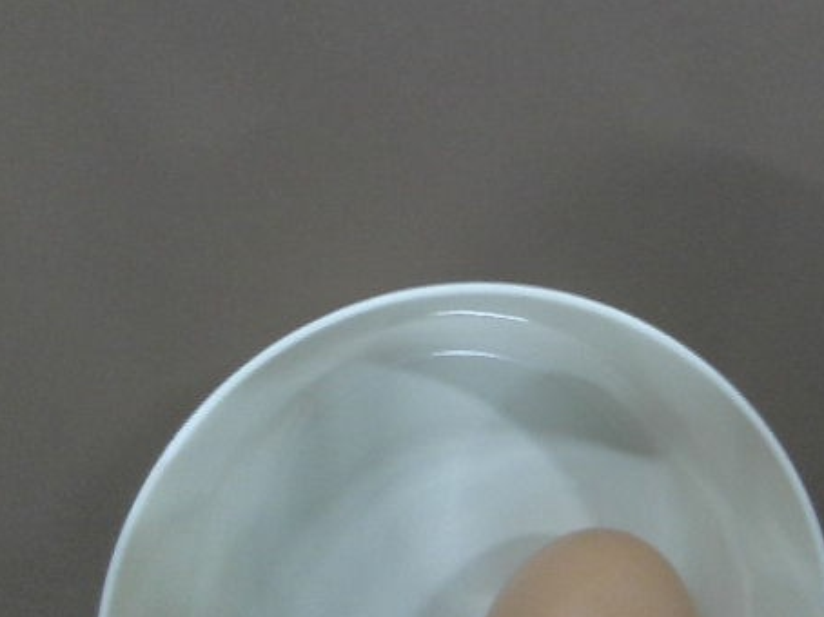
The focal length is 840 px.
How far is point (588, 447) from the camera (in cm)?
18.0
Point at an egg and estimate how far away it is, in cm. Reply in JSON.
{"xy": [587, 601], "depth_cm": 14.6}
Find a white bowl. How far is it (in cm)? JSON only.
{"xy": [238, 521], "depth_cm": 17.3}
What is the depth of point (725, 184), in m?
0.19
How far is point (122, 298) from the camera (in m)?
0.18
